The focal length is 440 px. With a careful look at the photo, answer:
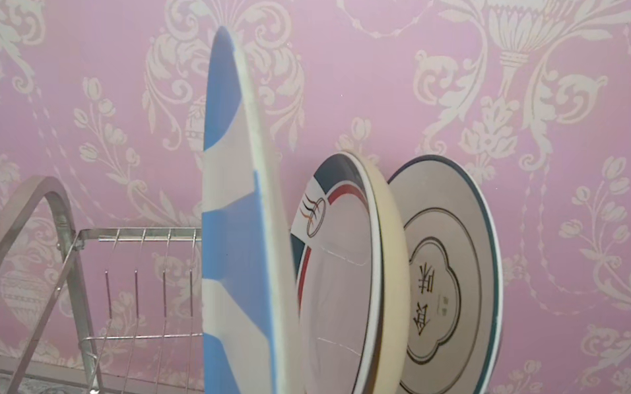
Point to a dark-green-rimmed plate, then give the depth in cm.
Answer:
(466, 364), 28.9 cm

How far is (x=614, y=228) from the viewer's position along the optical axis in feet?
1.663

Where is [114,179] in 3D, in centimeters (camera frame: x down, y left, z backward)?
(-2.0, 24.4, -52.6)

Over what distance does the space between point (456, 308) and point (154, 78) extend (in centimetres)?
36.3

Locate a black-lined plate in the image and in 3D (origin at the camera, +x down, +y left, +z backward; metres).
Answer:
(447, 303), at (0.070, -0.092, -0.321)

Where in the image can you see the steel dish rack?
(82, 344)

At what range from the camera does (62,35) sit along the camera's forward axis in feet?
1.480

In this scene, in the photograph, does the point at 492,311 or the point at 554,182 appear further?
the point at 554,182

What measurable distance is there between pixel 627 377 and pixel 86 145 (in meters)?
0.741

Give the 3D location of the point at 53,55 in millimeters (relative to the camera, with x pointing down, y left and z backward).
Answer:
(-142, 281, -462)

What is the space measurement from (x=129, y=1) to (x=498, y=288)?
1.338 ft

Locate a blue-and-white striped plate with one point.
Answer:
[240, 255]

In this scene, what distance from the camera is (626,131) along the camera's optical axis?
1.493ft

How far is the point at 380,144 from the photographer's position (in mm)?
481

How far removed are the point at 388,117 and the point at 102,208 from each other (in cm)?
36.3

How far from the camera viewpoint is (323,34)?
43.3 centimetres

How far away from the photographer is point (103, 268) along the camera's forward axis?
1.931ft

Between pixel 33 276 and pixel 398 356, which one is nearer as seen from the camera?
pixel 398 356

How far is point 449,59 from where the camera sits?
17.17 inches

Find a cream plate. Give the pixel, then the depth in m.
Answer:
(392, 290), 0.243 m

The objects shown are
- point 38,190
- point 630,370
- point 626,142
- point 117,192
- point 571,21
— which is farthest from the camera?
point 630,370

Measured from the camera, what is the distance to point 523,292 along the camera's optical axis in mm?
558
